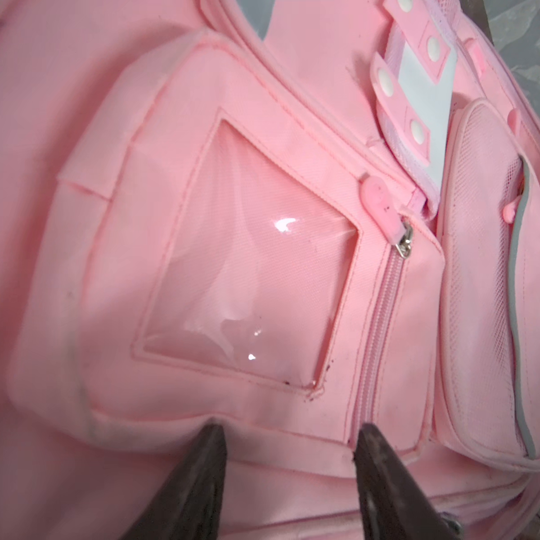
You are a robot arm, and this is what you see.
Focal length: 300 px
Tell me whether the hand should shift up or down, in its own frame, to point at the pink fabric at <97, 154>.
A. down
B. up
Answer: B
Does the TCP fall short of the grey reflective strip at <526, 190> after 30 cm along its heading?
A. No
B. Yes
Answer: A
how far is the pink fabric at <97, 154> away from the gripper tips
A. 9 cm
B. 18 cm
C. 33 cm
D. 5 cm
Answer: A
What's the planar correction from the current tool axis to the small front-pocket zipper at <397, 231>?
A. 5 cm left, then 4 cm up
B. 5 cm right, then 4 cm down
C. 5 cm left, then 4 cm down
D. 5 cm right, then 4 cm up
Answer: D
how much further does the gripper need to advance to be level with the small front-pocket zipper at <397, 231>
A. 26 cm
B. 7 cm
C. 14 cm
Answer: B
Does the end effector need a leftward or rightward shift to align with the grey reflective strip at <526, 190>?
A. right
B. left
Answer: A
